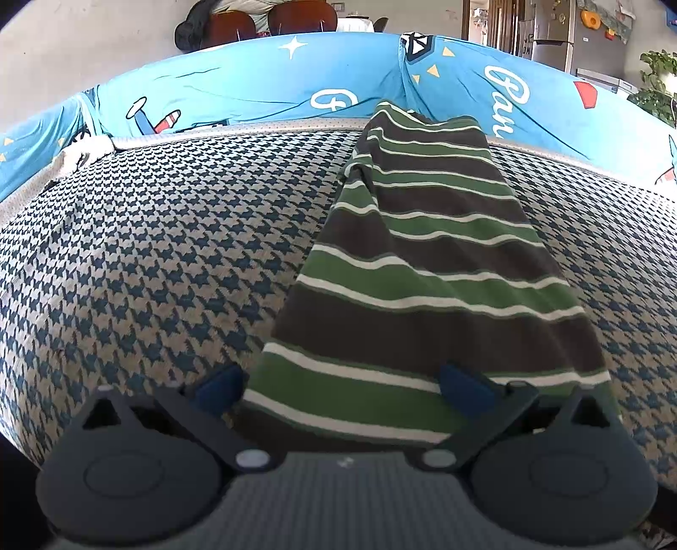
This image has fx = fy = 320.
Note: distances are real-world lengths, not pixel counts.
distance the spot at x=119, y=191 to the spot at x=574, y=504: 49.8 centimetres
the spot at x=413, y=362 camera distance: 15.3 centimetres
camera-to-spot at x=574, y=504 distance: 3.8 centimetres
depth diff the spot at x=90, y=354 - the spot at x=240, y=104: -31.4 centimetres
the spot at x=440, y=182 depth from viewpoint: 28.6 centimetres
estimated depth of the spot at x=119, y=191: 33.7 centimetres
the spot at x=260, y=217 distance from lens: 27.0 centimetres
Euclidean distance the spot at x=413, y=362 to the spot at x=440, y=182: 20.3 centimetres
